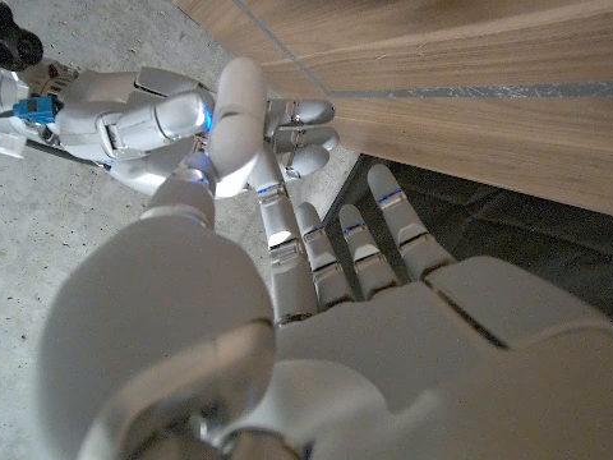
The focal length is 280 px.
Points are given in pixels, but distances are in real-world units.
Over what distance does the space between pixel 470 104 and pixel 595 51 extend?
13.6 centimetres

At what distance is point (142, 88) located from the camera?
0.745 ft

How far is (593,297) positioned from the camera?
388 millimetres

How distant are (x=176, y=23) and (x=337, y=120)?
37.3cm

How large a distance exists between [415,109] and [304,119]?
28.4 cm

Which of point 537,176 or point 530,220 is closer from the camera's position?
point 537,176

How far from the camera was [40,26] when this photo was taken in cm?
48.2

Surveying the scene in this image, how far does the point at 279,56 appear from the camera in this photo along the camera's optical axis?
518 mm

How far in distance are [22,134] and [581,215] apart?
0.647m

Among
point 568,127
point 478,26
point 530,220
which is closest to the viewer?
point 478,26

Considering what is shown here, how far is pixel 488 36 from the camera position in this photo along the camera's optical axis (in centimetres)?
24.8

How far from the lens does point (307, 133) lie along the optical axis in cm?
21.5

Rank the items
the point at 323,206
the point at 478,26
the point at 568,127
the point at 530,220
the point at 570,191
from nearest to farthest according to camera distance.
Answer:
the point at 478,26
the point at 568,127
the point at 570,191
the point at 530,220
the point at 323,206

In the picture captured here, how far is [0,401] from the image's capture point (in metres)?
0.607

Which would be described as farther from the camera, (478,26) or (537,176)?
(537,176)

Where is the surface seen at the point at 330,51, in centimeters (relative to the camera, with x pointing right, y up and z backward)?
(3.4, 23.2, -40.9)

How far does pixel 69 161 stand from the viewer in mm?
552

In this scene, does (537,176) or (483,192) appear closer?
(537,176)

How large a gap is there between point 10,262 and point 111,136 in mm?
612

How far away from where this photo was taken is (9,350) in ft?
1.932

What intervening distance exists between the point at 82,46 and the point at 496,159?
28.29 inches

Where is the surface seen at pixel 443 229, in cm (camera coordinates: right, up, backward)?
(27.9, 0.0, -57.7)

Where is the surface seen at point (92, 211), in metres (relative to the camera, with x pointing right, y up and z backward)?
(-0.445, 0.035, -0.595)
